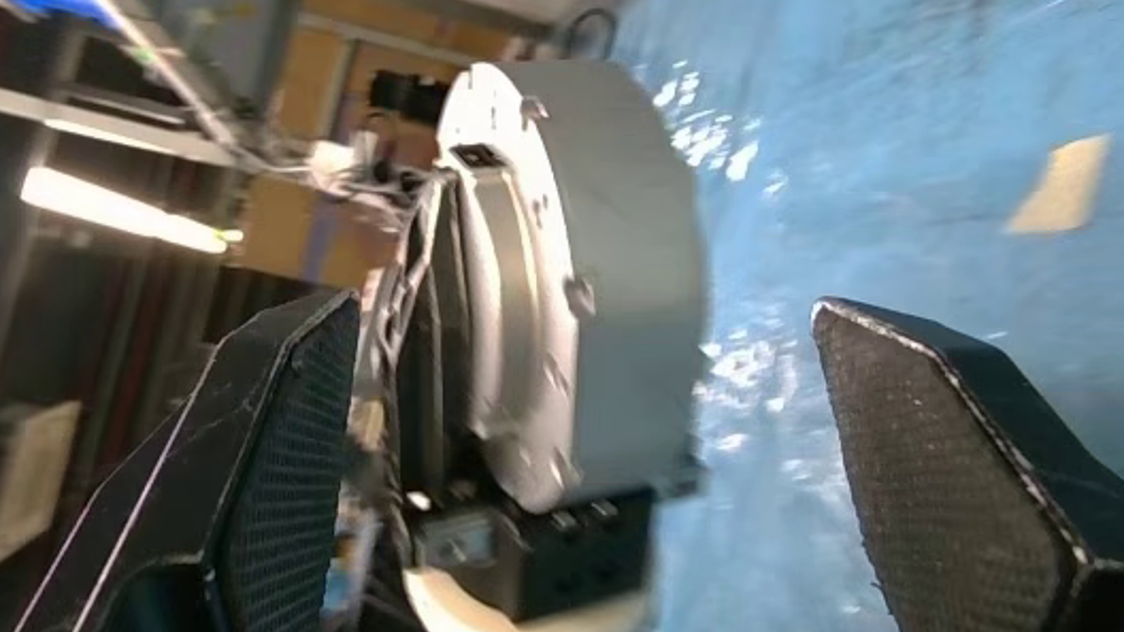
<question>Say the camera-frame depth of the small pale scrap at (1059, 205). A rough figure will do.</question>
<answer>Roughly 22 cm.</answer>
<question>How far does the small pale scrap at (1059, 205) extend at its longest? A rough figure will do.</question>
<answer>I'd put the small pale scrap at (1059, 205) at 3 cm.</answer>
